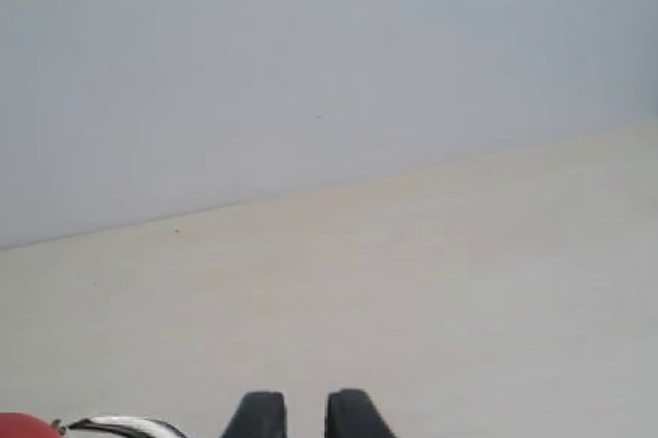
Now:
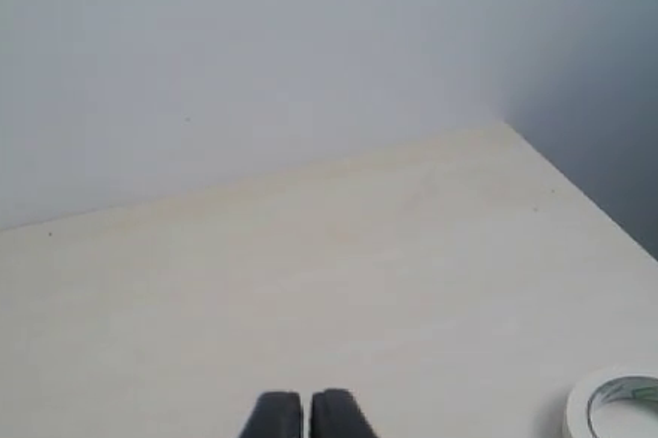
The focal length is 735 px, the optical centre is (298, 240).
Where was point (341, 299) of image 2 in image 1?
[480, 322]
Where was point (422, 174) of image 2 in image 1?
[564, 181]
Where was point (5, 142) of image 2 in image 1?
[138, 142]
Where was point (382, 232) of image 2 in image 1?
[521, 247]
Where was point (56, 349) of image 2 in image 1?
[188, 357]
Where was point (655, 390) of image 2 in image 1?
out of view
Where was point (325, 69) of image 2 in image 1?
[466, 68]
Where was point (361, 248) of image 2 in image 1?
[499, 265]
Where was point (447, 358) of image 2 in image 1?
[600, 398]
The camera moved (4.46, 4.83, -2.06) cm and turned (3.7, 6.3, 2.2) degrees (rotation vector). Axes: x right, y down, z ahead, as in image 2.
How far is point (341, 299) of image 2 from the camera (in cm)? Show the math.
In image 1: (480, 322)
Lens distortion: small
Without the rotation = (480, 322) rotated by (-3.7, -6.3, -2.2) degrees = (401, 363)
Shift in y = 363 − 299 = 64 px
Pixels from centre = 363 − 240 = 123 px
Depth = (focal length × move down − pixels from centre × move ahead) / shift = (735 × 4.83 − 123 × (-2.06)) / 64 = (3550.05 − (-253.38)) / 64 = 3803.43 / 64 = 59.4 cm
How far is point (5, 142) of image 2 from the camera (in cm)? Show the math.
In image 1: (138, 142)
Lens distortion: small
Without the rotation = (138, 142) rotated by (-3.7, -6.3, -2.2) degrees = (49, 196)
Shift in y = 196 − 142 = 54 px
Pixels from centre = 196 − 240 = -44 px
Depth = (focal length × move down − pixels from centre × move ahead) / shift = (735 × 4.83 − (-44) × (-2.06)) / 54 = (3550.05 − 90.64) / 54 = 3459.41 / 54 = 64.1 cm
